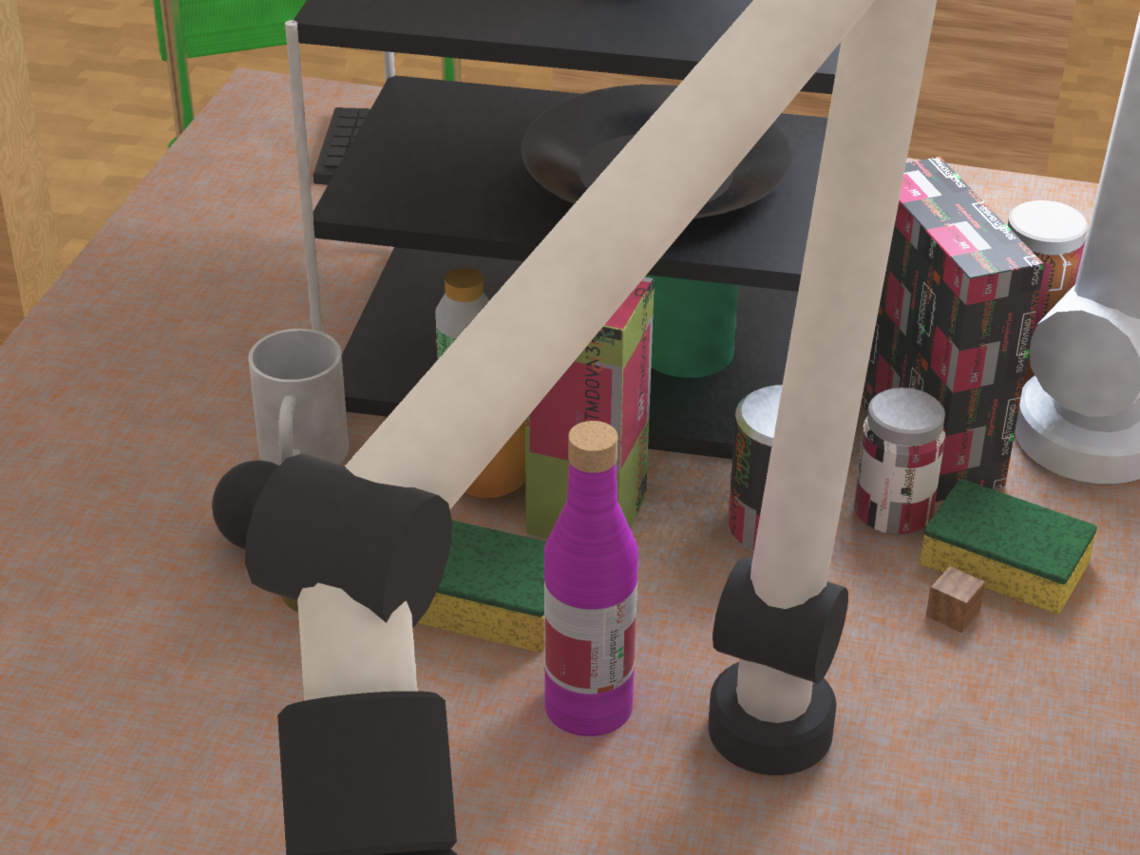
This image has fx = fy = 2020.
- From this vantage point, how far off is the sponge at (492, 588)? Reply in plain English.
- Estimated at 1.40m.
- Estimate the true distance between the box at (957, 320) and the bottle at (590, 594). Reply in plain English.
- 0.37m
- Pixel (1086, 16) is less than 2m from camera, true? (Y/N)
- N
- What is the depth value of the box at (957, 320)? Reply in plain English.
- Its depth is about 1.45m.
- The mug at (298, 402) or the bottle at (590, 594), farther from camera? Reply in plain English.
- The mug, by depth.
- From where this photo was taken, how far away is pixel (771, 318)? Reply in plain English.
- I'd estimate 1.72m.
- I want to know how far pixel (724, 599) is from the camera. Reply in plain English.
- Around 1.27m.
